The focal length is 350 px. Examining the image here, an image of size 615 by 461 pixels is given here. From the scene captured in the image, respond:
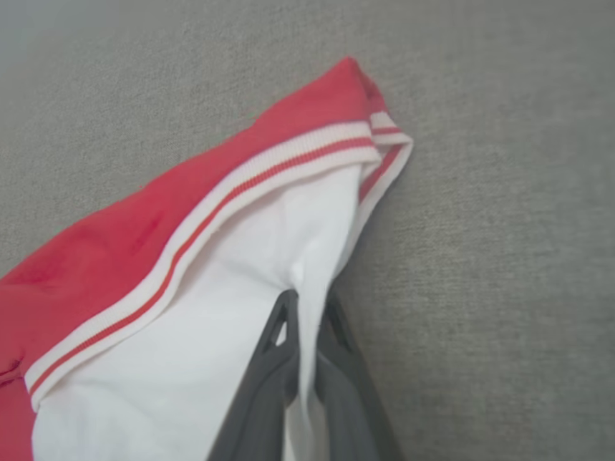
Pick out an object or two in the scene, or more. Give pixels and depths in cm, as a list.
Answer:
- red-and-white cloth garment [129, 267]: 13.4 cm

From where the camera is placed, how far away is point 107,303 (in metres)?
0.132

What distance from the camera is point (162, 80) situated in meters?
0.197

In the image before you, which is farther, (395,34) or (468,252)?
(395,34)

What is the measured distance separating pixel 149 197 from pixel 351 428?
113 millimetres

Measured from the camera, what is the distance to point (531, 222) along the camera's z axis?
0.096 m

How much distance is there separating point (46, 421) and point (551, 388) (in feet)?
0.545

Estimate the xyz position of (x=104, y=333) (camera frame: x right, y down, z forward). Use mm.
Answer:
(-75, 38, 128)

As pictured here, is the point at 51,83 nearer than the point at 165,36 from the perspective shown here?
No

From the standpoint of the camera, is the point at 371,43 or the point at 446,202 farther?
the point at 371,43

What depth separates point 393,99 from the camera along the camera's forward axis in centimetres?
12.5

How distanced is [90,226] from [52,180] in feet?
0.343

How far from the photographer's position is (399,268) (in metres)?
0.107

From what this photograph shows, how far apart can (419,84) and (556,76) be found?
0.040m

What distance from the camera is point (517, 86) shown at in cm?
10.8

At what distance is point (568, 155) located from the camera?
9.7 centimetres

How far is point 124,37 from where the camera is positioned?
0.246 metres

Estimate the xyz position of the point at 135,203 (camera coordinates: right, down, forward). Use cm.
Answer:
(-6.8, -1.1, 13.9)
